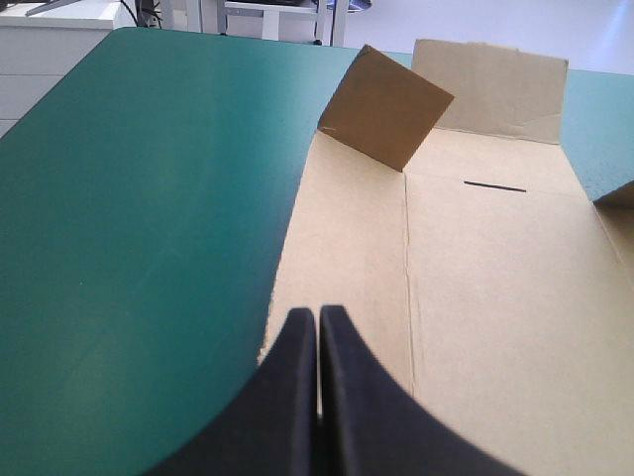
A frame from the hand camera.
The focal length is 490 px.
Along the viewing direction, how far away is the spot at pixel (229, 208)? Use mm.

429 millimeters

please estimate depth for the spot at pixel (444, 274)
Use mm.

332 millimeters

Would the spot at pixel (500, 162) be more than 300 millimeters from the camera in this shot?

yes

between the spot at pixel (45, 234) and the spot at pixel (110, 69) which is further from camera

the spot at pixel (110, 69)

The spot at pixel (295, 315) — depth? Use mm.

110 millimeters

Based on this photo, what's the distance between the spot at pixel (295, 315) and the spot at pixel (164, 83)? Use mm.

552 millimeters

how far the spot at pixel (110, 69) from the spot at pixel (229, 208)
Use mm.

313 millimeters

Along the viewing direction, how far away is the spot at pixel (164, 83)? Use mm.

601 millimeters

